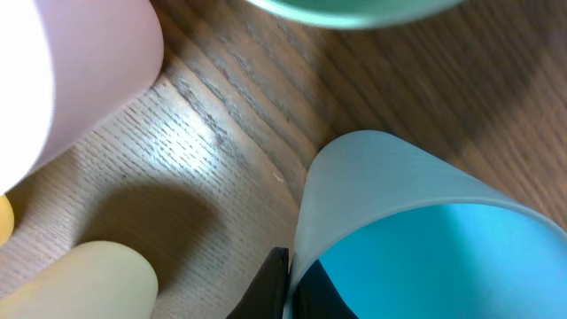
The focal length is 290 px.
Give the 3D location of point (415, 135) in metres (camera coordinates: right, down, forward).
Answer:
(0.066, -0.013, 0.145)

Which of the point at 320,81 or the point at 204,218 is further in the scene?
the point at 204,218

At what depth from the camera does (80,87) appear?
65mm

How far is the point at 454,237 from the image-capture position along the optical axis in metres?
0.13

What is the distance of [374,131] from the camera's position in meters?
0.14

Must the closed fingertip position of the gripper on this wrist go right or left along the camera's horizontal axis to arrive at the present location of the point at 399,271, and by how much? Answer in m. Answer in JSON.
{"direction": "right", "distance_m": 0.053}

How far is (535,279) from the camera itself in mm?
93

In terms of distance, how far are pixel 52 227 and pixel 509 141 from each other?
256 millimetres

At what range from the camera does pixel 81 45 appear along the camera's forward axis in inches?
2.51

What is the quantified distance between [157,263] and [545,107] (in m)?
0.23

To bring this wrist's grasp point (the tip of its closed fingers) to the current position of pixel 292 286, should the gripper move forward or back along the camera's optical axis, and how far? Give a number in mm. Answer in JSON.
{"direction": "back", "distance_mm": 27}

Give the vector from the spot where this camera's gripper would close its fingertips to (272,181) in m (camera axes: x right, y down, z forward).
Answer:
(-0.006, -0.022, 0.059)

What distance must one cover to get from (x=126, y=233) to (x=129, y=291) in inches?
1.36

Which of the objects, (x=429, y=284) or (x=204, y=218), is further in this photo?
(x=204, y=218)

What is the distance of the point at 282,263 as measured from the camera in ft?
0.26

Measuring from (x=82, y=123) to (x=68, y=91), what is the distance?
0.01 meters

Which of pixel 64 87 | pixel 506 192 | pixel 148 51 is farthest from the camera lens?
pixel 506 192

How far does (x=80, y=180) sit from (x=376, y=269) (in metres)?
0.16

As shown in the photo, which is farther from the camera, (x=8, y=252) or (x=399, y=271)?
(x=8, y=252)

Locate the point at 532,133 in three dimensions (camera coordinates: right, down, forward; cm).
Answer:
(12.5, -1.4, 14.5)

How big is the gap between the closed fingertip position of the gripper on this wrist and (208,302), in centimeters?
12.0

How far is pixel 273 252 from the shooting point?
89 millimetres

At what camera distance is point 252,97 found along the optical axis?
0.14 metres

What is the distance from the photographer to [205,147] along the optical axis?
0.15 metres

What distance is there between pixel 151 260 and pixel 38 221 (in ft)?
0.22

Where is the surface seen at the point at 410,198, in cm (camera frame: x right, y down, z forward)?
(3.1, 1.0, 7.1)

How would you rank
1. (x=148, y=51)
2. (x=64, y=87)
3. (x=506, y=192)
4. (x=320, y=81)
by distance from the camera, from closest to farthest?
1. (x=64, y=87)
2. (x=148, y=51)
3. (x=320, y=81)
4. (x=506, y=192)
